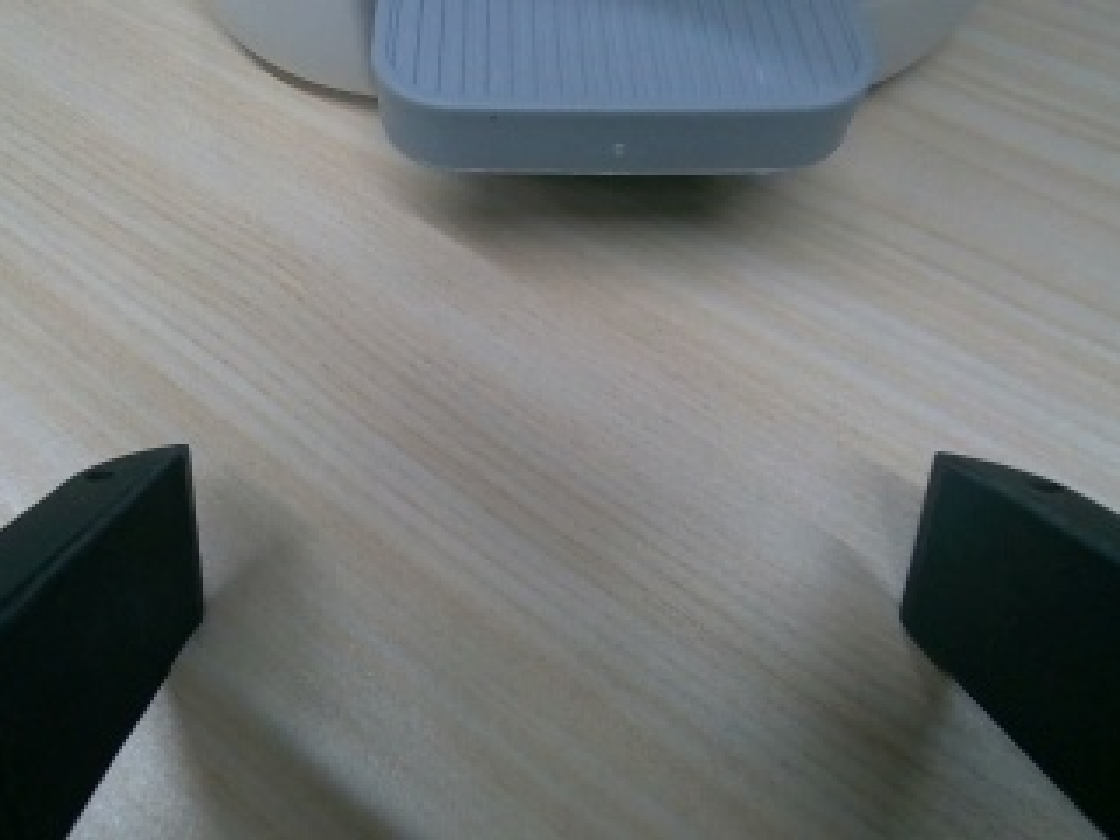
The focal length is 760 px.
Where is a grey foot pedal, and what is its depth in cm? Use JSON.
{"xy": [530, 85], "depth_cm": 9.8}
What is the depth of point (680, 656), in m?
0.10
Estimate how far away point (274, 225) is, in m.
0.13
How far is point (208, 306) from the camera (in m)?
0.12
